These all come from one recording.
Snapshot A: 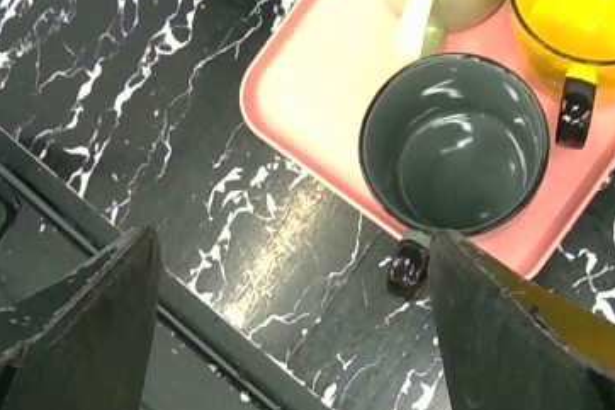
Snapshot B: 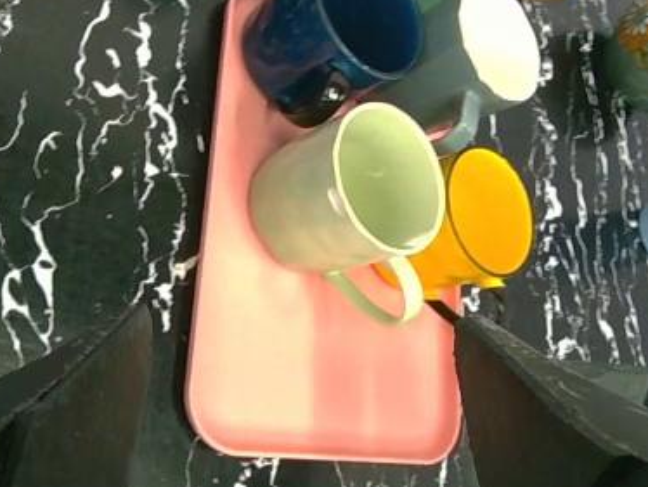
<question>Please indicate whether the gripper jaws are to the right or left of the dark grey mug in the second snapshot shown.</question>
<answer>left</answer>
